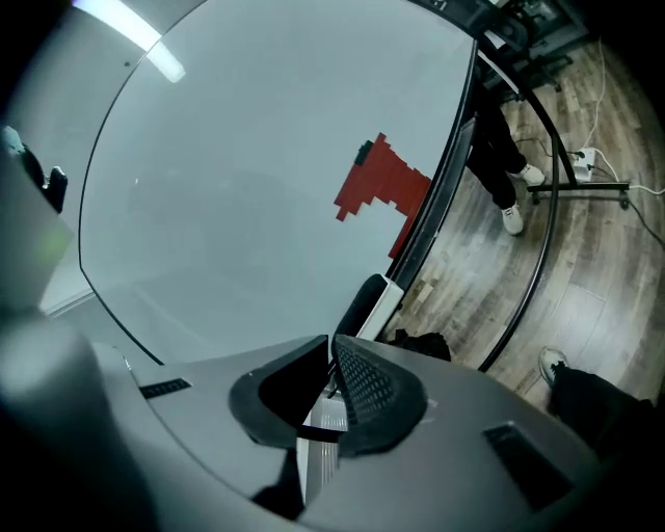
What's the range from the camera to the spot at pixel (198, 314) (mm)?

around 189 millimetres

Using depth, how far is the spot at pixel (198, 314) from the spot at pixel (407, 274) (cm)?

around 29.3 centimetres

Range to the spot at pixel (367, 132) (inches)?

around 5.8 inches

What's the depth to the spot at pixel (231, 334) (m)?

around 0.195 metres

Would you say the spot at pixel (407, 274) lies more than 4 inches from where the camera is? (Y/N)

Y

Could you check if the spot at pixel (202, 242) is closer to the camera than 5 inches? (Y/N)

N

